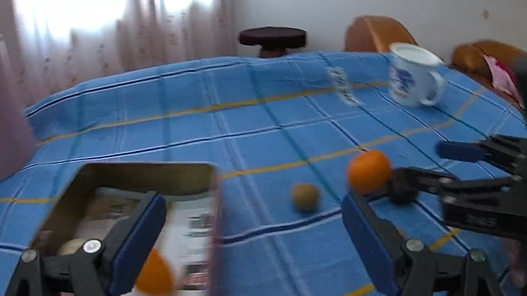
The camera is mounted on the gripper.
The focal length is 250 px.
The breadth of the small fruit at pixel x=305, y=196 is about one inch.
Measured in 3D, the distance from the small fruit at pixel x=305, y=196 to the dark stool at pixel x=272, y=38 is seventy-five inches.
